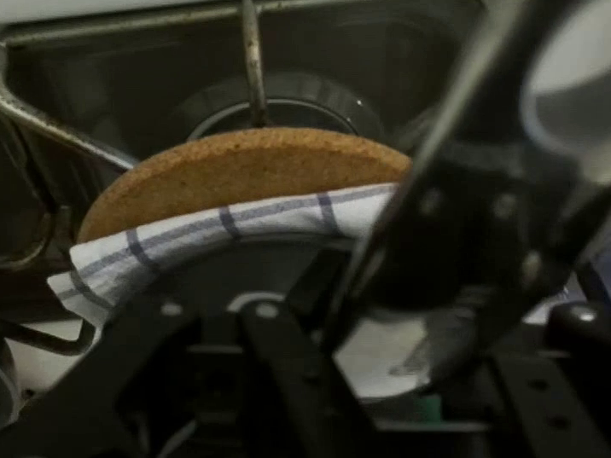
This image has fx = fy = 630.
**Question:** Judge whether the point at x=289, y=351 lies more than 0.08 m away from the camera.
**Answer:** yes

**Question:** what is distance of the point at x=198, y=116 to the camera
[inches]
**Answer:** 11.5 in

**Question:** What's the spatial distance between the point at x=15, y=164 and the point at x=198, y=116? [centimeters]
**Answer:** 9.1 cm

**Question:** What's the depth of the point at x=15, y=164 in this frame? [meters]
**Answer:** 0.286 m

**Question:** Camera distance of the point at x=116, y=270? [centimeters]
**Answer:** 23.5 cm

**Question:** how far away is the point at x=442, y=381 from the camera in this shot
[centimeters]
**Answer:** 10.5 cm

